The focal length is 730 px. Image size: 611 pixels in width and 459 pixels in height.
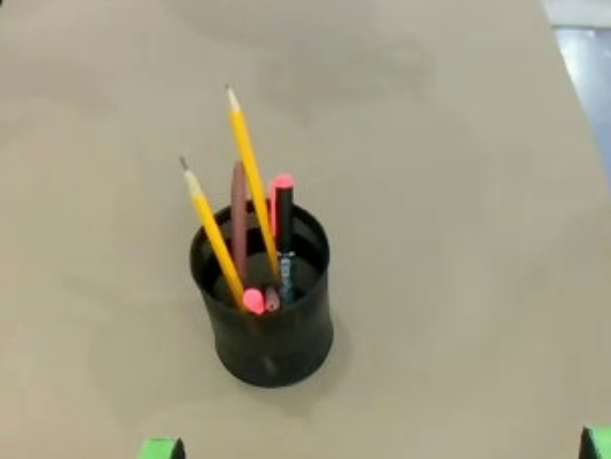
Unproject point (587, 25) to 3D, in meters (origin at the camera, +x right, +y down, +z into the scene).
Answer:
(0.922, -0.682, 2.219)

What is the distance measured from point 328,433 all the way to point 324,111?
295 mm

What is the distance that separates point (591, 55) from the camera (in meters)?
2.124

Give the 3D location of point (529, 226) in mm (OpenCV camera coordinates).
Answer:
(174, -3, 551)

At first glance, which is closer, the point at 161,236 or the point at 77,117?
the point at 161,236

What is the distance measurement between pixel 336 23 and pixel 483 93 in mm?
170

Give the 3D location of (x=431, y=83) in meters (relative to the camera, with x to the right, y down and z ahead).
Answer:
(0.114, -0.134, 0.653)

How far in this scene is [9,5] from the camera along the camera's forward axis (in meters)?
0.768

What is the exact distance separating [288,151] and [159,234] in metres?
0.129

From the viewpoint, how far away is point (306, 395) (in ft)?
1.561

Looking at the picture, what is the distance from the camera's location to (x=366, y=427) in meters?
0.460

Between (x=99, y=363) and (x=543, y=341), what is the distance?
0.314 metres

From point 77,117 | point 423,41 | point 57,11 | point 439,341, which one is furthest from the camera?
point 57,11

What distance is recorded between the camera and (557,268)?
0.527 m

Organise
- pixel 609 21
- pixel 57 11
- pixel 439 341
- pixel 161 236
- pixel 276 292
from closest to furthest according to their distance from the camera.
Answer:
1. pixel 276 292
2. pixel 439 341
3. pixel 161 236
4. pixel 57 11
5. pixel 609 21

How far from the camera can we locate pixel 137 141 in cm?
62.4

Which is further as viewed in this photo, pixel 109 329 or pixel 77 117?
pixel 77 117

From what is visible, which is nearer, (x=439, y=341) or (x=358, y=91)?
(x=439, y=341)

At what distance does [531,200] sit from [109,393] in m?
0.356

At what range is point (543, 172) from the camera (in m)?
0.584

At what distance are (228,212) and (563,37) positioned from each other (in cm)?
202.7

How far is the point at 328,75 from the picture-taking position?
66.5cm

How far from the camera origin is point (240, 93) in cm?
65.4
